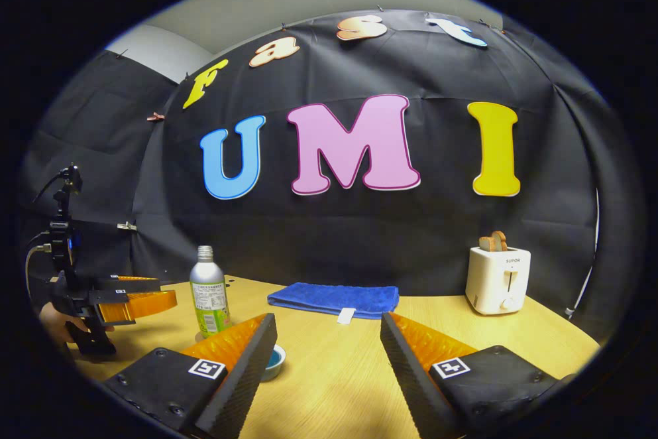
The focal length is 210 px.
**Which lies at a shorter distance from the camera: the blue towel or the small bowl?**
The small bowl

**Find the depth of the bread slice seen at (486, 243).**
16.7 in

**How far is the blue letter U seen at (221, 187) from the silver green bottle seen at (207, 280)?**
23.4 in

